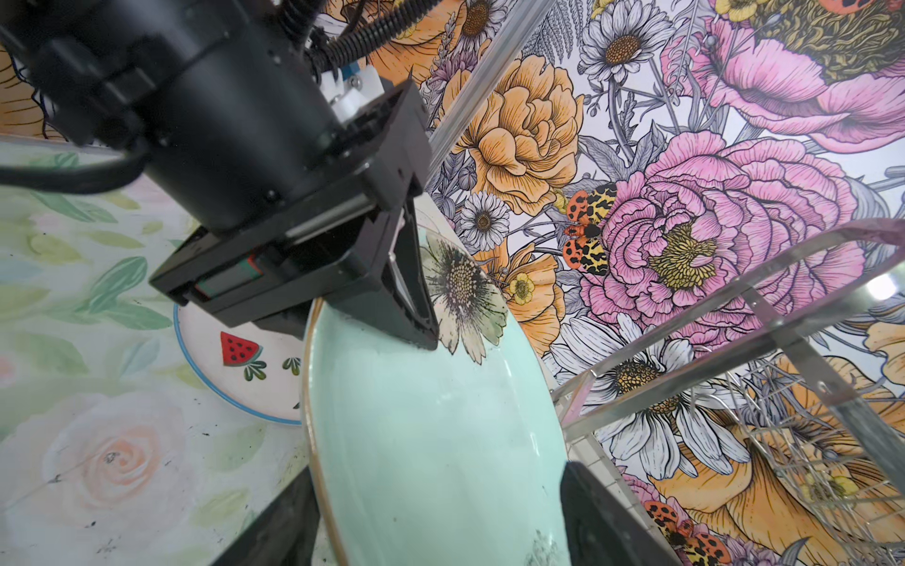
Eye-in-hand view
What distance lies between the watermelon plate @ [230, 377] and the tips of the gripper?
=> around 9.8 inches
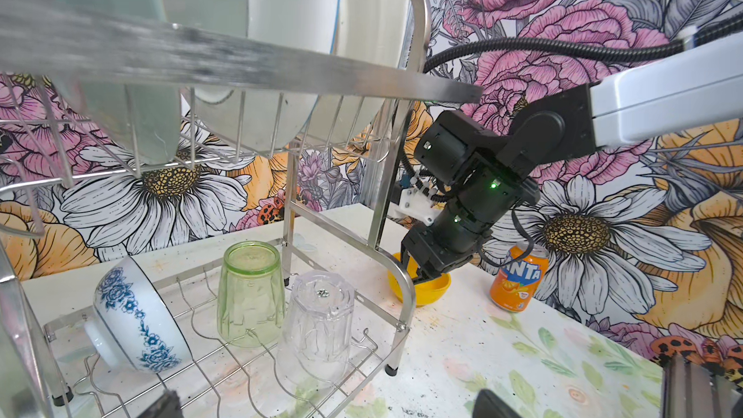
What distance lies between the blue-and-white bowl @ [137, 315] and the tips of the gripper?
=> around 8.9 inches
